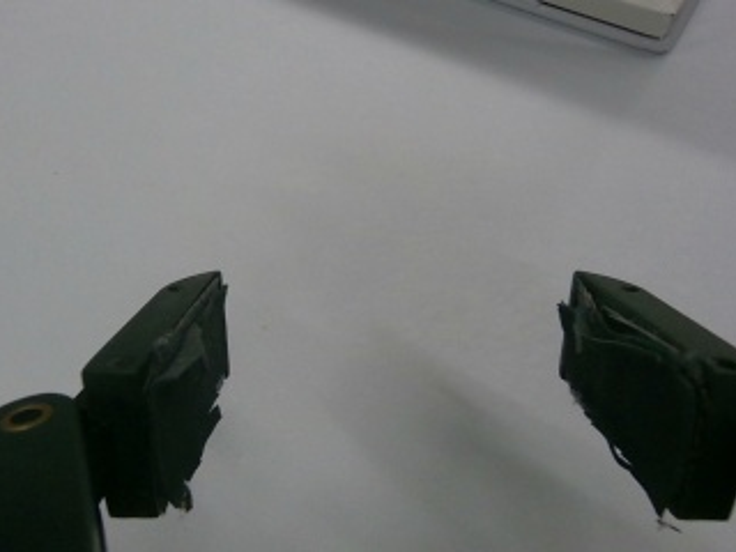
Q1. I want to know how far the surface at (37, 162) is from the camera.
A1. It's 0.184 m away.

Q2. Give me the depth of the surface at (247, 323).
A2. I'd estimate 0.149 m.

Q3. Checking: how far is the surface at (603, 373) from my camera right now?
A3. The surface at (603, 373) sits about 0.086 m away.

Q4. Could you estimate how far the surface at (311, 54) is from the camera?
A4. Maybe 0.210 m.

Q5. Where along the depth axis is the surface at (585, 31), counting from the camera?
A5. It's 0.208 m away.

